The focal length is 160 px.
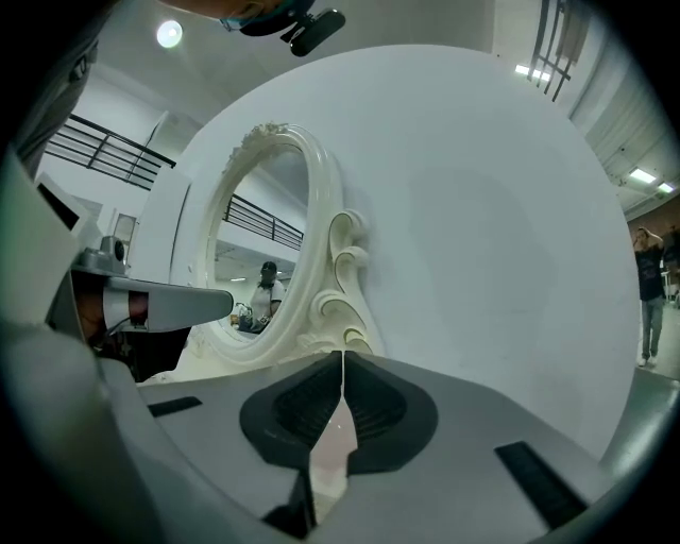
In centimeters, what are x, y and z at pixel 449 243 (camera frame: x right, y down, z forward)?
(15.6, -4.1, 20.8)

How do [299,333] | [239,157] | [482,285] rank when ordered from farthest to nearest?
[239,157]
[299,333]
[482,285]

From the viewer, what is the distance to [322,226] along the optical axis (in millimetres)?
244

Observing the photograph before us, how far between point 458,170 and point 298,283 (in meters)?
0.328

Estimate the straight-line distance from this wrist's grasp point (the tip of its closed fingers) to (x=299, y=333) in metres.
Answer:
0.161

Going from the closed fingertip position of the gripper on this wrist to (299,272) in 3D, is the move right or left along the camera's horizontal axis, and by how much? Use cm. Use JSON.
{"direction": "left", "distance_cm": 6.3}

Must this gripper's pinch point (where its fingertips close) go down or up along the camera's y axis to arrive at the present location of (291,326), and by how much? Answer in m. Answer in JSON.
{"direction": "down", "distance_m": 0.035}

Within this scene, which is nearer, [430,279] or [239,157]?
[430,279]

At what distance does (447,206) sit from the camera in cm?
21.3

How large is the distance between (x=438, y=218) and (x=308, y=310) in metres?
0.245

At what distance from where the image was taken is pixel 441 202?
0.217 meters

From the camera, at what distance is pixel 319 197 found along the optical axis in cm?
25.7

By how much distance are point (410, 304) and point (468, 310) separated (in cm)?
8.3

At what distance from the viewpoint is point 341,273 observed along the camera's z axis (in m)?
0.232

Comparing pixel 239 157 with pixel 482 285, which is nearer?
pixel 482 285

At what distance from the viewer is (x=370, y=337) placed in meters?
0.204

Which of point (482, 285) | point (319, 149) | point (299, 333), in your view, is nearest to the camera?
point (482, 285)

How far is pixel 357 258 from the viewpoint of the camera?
8.90 inches

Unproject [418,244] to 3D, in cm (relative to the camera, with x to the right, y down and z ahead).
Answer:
(11.2, -4.0, 22.5)

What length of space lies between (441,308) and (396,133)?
1.109ft

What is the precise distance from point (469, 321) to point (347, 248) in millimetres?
203

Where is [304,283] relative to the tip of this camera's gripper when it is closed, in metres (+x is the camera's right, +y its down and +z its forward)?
(-0.053, -0.036, 0.135)

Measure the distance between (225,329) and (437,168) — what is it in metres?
0.592

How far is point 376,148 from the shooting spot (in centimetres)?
26.7

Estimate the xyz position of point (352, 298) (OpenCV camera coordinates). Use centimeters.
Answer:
(1.3, 3.7, 22.3)

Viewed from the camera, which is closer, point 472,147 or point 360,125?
point 472,147

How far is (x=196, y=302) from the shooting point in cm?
9.2
